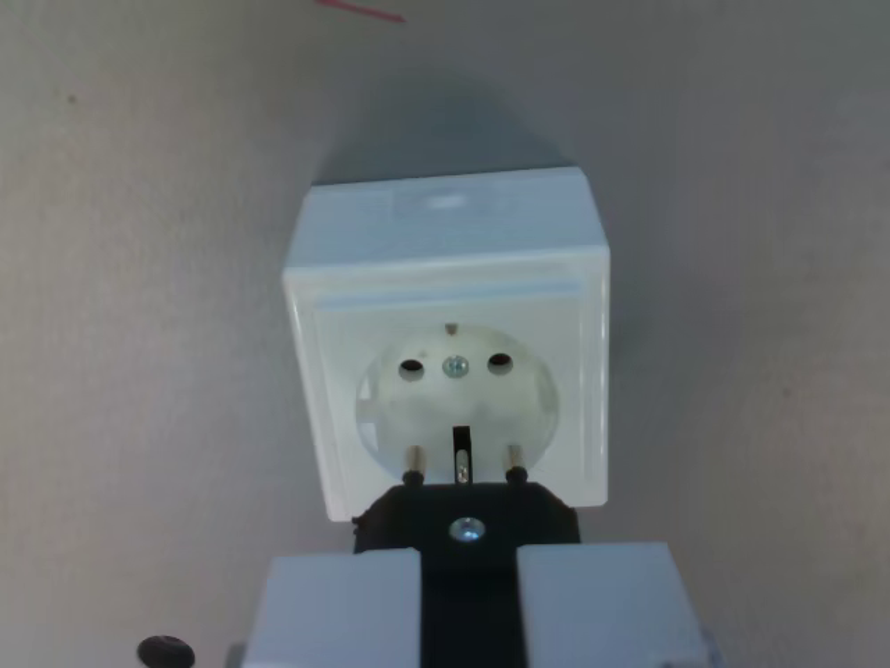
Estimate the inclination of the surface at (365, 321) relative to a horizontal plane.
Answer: 5 deg
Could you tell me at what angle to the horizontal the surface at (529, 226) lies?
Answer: 89 deg
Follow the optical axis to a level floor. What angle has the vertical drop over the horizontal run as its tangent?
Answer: 63 deg
